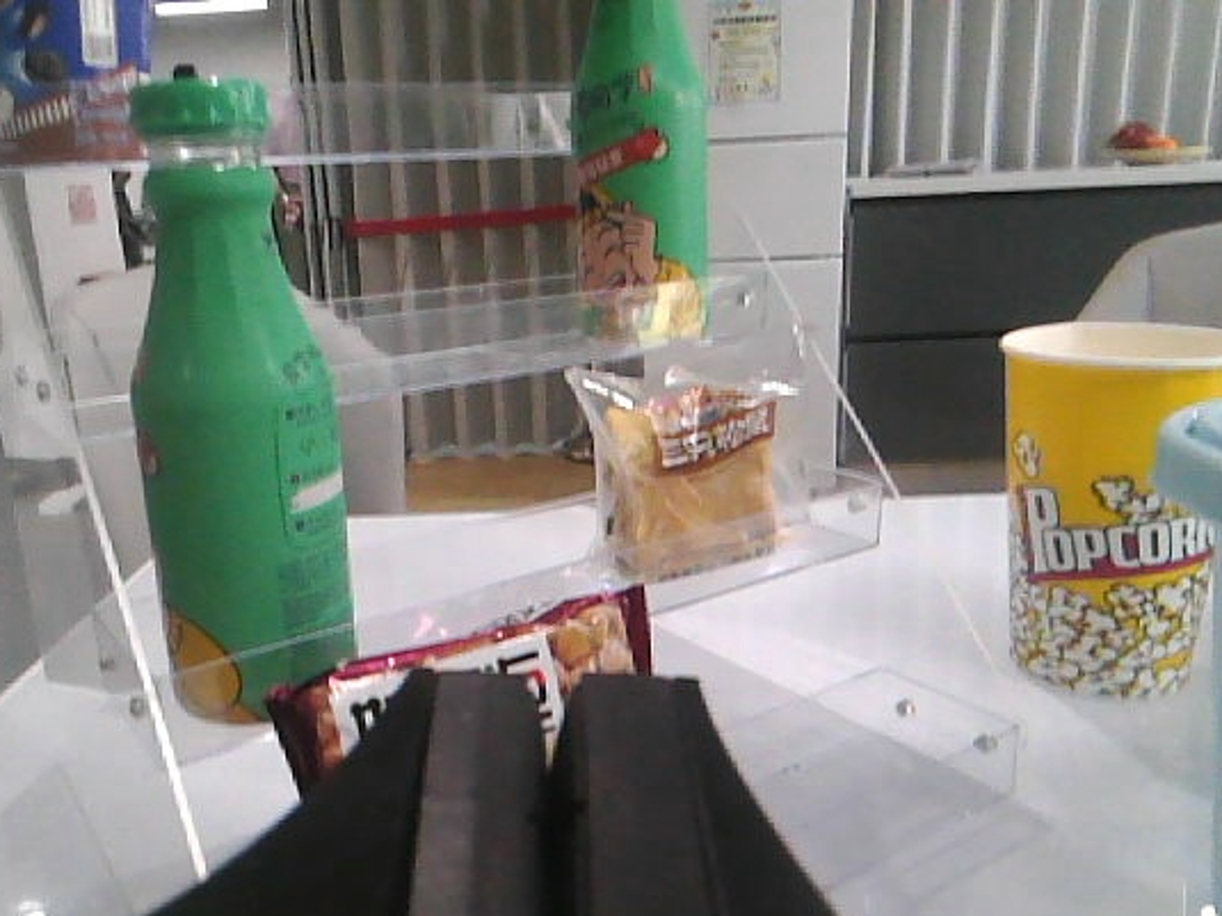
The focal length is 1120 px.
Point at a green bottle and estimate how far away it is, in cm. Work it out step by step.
Position in the image: (236, 416)
Edge pixels: (132, 407), (329, 379)
Size in the image = sqrt((329 - 132)^2 + (407 - 379)^2) = 199 px
Physical size: about 6.2 cm
Distance = focal length * physical size / size in the image = 1120 * 6.2 / 199 = 34.9 cm
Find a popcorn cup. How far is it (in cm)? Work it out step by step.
Position in the image: (1108, 558)
Edge pixels: (1134, 323), (1134, 695)
Size in the image = 695 - 323 = 372 px
Physical size: about 19.9 cm
Distance = focal length * physical size / size in the image = 1120 * 19.9 / 372 = 59.9 cm
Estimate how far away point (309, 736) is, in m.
0.347
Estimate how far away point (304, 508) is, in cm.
37.3
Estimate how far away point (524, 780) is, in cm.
9.6
